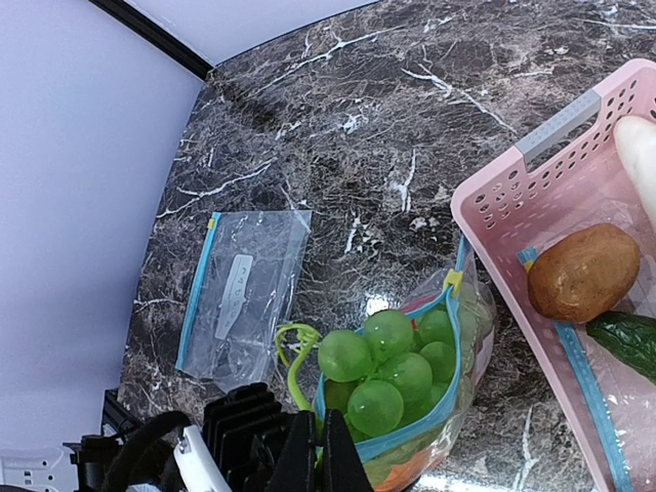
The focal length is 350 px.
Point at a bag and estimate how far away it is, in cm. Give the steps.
Position in the image: (251, 256)
Edge pixels: (217, 384), (263, 212)
Apparent span = sqrt((263 - 217)**2 + (384 - 212)**2) = 178 px
Real span ~ 22.0 cm
Depth = focal length * real span / apparent span = 350 * 22.0 / 178 = 43.3 cm
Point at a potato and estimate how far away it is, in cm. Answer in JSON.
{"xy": [584, 274], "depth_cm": 17.7}
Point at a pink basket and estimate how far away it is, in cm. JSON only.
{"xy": [504, 207], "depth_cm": 24.4}
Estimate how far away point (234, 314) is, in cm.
41.1
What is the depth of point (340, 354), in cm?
11.3
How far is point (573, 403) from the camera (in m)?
0.19
